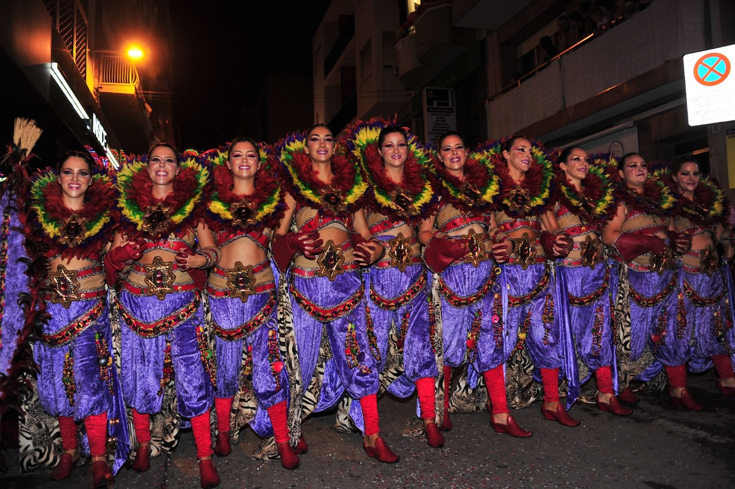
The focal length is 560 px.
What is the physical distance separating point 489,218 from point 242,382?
2111mm

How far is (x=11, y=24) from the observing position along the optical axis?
19.3 ft

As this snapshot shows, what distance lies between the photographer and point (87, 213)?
3492 mm

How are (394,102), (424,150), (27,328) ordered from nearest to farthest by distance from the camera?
(27,328), (424,150), (394,102)

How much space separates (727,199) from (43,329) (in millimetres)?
5708

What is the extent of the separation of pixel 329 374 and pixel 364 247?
1.12 meters

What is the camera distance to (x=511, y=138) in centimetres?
441

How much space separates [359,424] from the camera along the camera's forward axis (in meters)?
3.94

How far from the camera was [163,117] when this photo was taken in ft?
122

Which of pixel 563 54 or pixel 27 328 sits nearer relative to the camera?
pixel 27 328

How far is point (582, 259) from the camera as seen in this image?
4.41 metres

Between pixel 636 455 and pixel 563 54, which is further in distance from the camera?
pixel 563 54

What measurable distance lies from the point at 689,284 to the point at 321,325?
3318mm

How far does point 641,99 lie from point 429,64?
7.20 m

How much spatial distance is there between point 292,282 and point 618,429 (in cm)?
255

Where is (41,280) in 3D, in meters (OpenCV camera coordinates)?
(-1.94, 0.21, 3.34)

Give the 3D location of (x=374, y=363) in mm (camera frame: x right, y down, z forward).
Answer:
(47, 790, 3719)

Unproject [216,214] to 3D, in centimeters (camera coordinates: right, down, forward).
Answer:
(-97, -19, 358)

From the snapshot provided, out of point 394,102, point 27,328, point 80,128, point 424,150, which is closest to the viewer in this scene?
point 27,328

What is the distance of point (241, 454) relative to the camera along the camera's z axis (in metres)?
3.78

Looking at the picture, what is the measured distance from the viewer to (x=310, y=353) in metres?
3.78

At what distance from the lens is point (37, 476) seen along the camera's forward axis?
3521mm

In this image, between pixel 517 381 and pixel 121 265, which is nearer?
pixel 121 265
